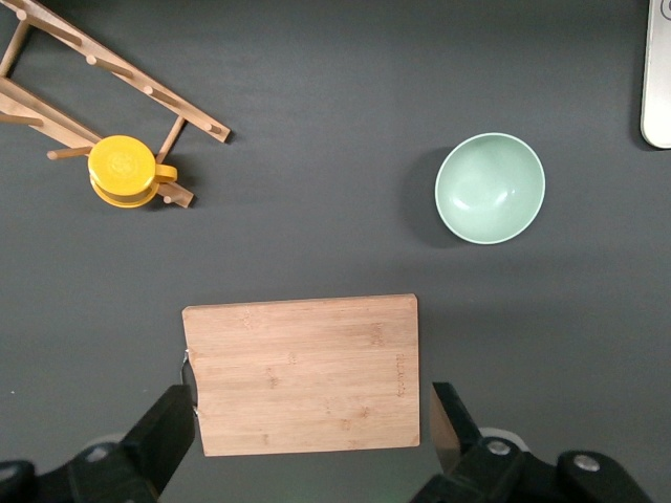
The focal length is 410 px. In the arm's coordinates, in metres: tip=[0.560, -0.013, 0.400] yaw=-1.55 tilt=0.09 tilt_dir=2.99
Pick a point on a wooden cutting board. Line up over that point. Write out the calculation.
Wooden cutting board: pixel (299, 376)
Going straight down, the gripper lands at: (335, 248)
Offset right in the image ≈ -0.057 m
Offset up in the image ≈ -0.186 m
Image right, in the arm's axes = (cos(yaw), sin(yaw)) = (cos(-1.55), sin(-1.55)) = (0.021, -1.000)
Image up, in the arm's axes = (-sin(yaw), cos(yaw)) = (1.000, 0.021)
Move = offset right × image right + offset up × image up = -0.057 × (0.021, -1.000) + (-0.186) × (1.000, 0.021) = (-0.187, 0.053) m
Target = tip + move = (0.560, -0.013) + (-0.187, 0.053) = (0.373, 0.040) m
Length of the move = √((-0.187)² + 0.053²) = 0.194 m
Lined up already (within 0.02 m)? 0.194 ≥ 0.02, so no
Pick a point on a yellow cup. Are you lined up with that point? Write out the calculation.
Yellow cup: pixel (127, 175)
Going straight down, the gripper lands at: (335, 248)
Offset right in the image ≈ -0.223 m
Offset up in the image ≈ 0.103 m
Image right, in the arm's axes = (cos(yaw), sin(yaw)) = (cos(-1.55), sin(-1.55)) = (0.021, -1.000)
Image up, in the arm's axes = (-sin(yaw), cos(yaw)) = (1.000, 0.021)
Move = offset right × image right + offset up × image up = -0.223 × (0.021, -1.000) + 0.103 × (1.000, 0.021) = (0.098, 0.225) m
Target = tip + move = (0.560, -0.013) + (0.098, 0.225) = (0.658, 0.212) m
Length of the move = √(0.098² + 0.225²) = 0.245 m
Lined up (within 0.02 m)? 0.245 ≥ 0.02, so no
